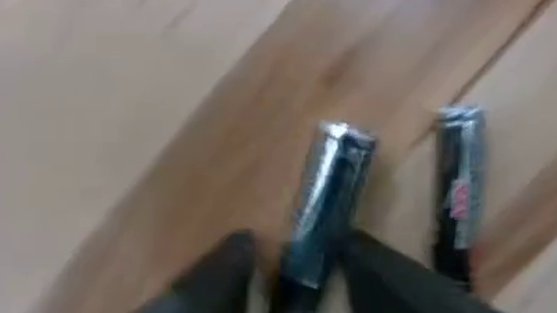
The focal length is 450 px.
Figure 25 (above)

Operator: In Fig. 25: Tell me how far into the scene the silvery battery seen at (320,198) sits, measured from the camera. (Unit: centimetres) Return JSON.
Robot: {"value_cm": 9.4}
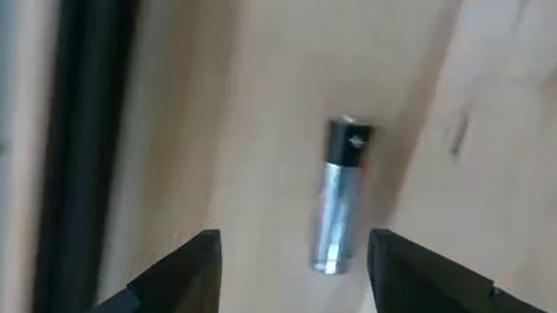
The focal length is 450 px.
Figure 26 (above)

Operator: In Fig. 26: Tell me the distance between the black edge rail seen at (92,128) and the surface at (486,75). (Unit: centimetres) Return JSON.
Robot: {"value_cm": 12.1}
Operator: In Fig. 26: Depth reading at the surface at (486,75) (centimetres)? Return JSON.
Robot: {"value_cm": 13.3}
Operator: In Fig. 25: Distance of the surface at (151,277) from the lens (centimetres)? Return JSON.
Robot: {"value_cm": 9.8}
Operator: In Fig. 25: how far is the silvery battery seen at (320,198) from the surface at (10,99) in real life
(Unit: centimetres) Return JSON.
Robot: {"value_cm": 6.6}
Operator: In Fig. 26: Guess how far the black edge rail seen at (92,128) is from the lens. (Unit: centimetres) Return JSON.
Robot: {"value_cm": 14.3}
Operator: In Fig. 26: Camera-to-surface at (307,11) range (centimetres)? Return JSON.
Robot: {"value_cm": 13.5}
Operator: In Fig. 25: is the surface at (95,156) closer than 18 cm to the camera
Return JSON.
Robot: {"value": true}
